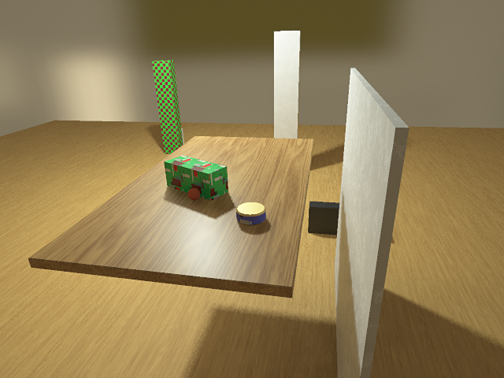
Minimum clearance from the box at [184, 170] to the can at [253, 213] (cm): 14.1cm
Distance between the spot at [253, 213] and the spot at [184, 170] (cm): 33.0cm
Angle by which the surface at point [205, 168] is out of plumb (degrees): 88 deg
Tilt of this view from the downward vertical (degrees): 67 deg
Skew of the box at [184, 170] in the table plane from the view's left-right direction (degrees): 38 deg
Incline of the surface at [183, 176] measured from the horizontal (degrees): 90 deg
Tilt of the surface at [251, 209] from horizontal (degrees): 0 deg
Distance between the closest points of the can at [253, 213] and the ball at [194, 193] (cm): 17.1cm
